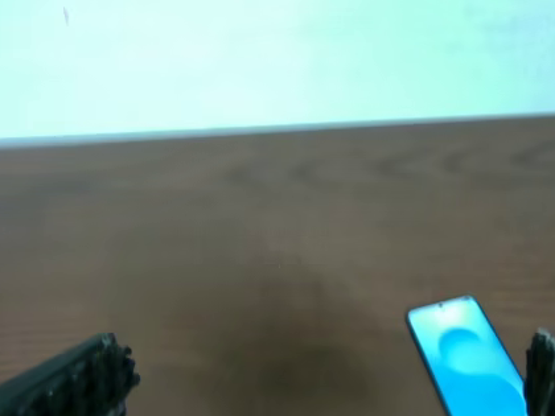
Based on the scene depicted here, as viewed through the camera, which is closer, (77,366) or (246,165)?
(77,366)

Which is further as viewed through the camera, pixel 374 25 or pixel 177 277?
pixel 374 25

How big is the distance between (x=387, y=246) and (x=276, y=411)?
0.681 ft

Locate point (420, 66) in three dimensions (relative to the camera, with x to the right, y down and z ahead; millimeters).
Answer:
(196, -194, 568)

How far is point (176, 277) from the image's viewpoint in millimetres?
455

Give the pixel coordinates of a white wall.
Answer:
[304, 45]

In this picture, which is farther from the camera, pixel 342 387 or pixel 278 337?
pixel 278 337

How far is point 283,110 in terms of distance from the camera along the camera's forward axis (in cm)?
60.8

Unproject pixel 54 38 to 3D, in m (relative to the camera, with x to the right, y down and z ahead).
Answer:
(-0.256, -0.197, 0.534)

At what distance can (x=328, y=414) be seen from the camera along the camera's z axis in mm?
348

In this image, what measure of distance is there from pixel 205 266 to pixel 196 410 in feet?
0.48

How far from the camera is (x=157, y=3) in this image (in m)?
0.51

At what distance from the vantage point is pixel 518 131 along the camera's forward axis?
59.9 cm

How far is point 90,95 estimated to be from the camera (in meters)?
0.59

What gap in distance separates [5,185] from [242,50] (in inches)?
13.23

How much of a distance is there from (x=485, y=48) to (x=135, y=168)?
0.49 meters

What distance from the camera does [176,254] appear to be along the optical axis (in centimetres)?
47.8

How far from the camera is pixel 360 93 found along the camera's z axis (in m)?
0.59
